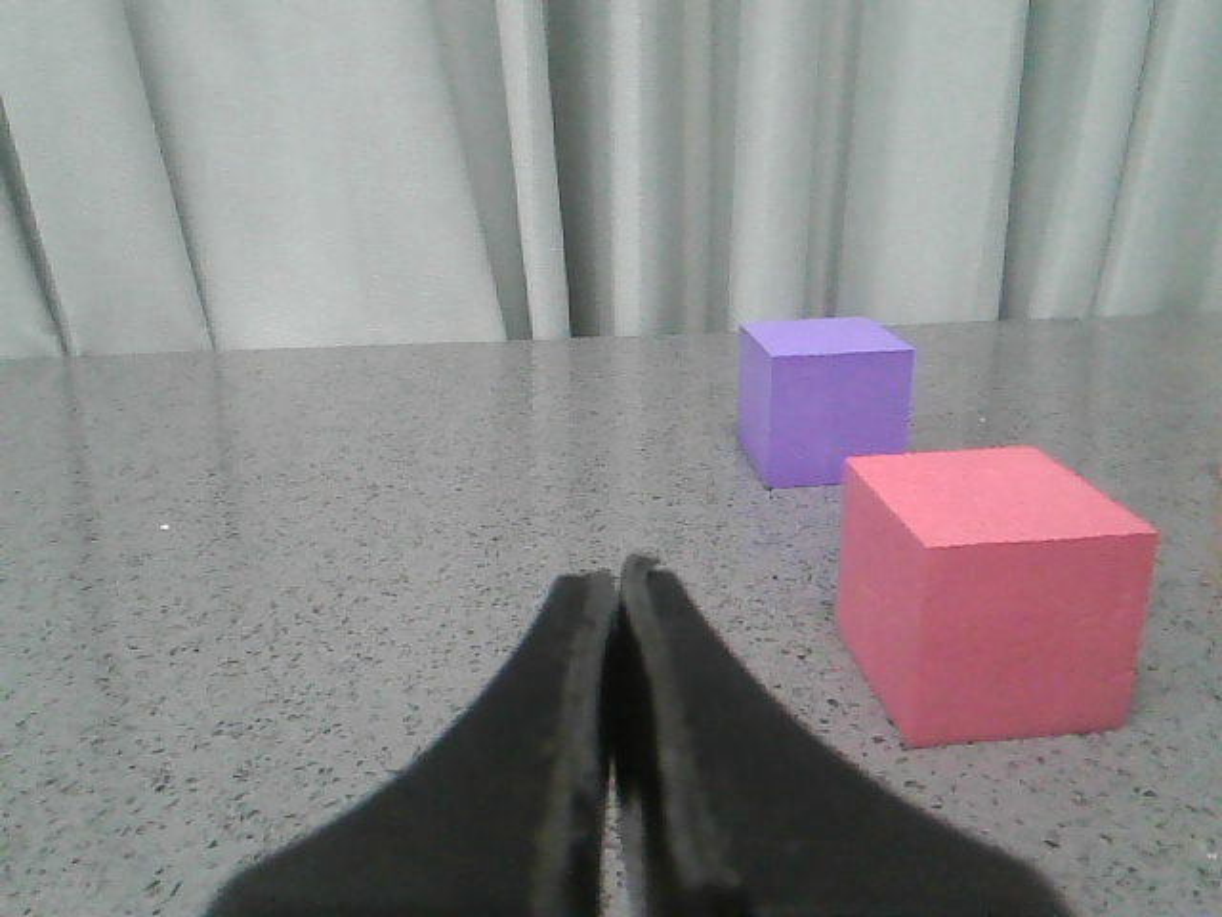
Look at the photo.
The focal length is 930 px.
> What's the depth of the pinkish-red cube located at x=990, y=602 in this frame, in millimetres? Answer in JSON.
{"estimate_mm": 234}
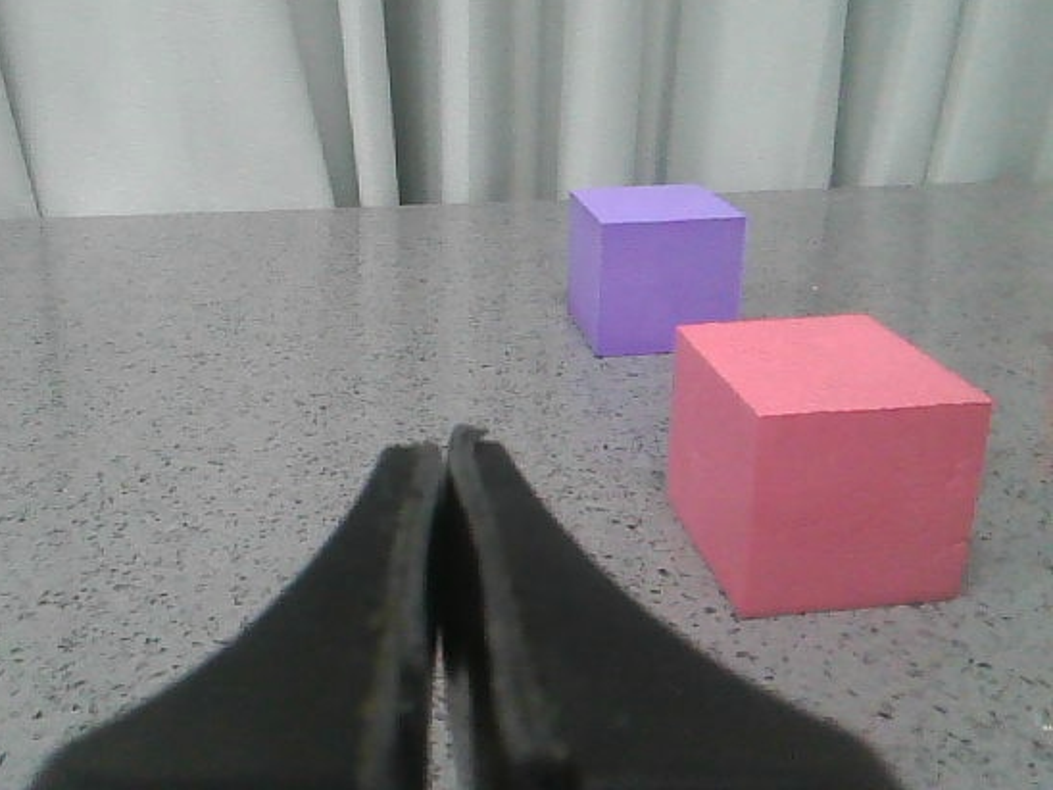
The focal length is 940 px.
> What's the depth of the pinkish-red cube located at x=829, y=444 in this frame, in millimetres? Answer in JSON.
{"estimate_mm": 231}
